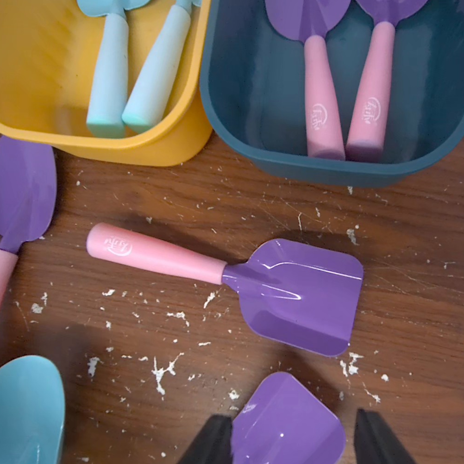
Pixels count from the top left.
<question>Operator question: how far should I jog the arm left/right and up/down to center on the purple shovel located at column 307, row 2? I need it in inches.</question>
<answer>right by 0.8 / up by 5.7</answer>
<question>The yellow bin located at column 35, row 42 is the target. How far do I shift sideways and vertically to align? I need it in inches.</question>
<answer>left by 7.9 / up by 4.7</answer>
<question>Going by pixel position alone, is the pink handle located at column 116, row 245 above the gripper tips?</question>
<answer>yes</answer>
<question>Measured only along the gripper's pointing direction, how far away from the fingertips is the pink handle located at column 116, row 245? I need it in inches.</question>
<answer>5.9</answer>
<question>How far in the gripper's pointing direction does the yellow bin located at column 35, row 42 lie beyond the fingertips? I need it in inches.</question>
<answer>9.2</answer>
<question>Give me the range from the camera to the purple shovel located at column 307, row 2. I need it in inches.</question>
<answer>9.9</answer>
